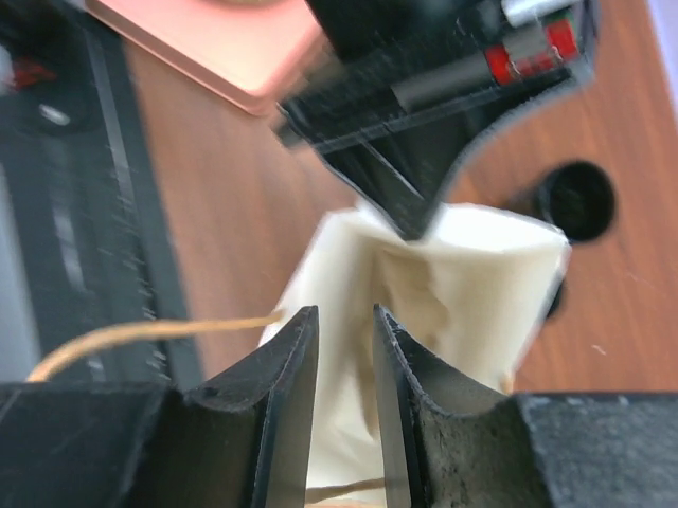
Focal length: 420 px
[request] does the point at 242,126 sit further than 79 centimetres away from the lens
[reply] No.
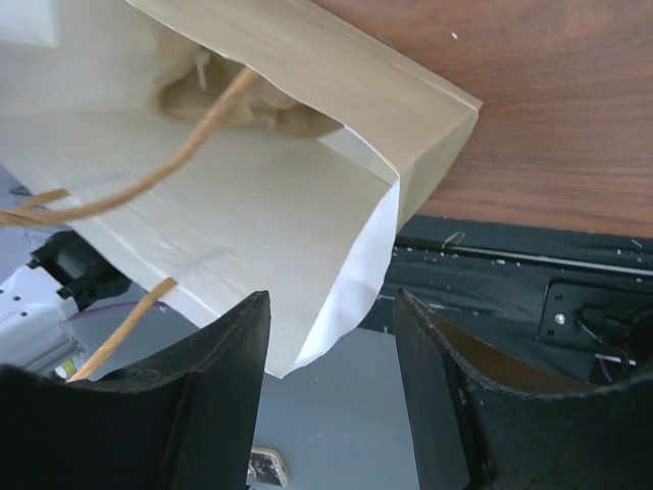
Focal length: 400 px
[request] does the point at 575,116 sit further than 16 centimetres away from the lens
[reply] Yes.
